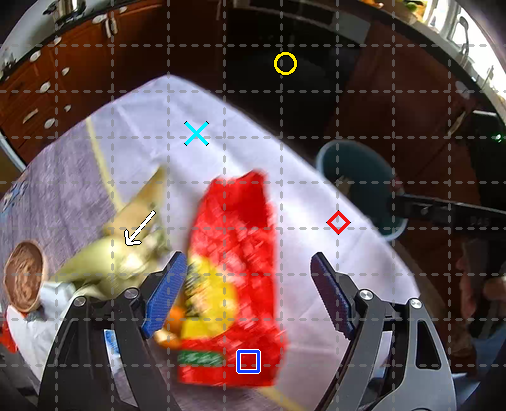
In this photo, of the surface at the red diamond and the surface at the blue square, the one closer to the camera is the surface at the blue square.
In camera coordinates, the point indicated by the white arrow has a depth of 14.1 cm.
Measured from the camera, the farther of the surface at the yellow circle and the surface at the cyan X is the surface at the yellow circle.
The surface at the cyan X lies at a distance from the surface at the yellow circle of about 58.5 cm.
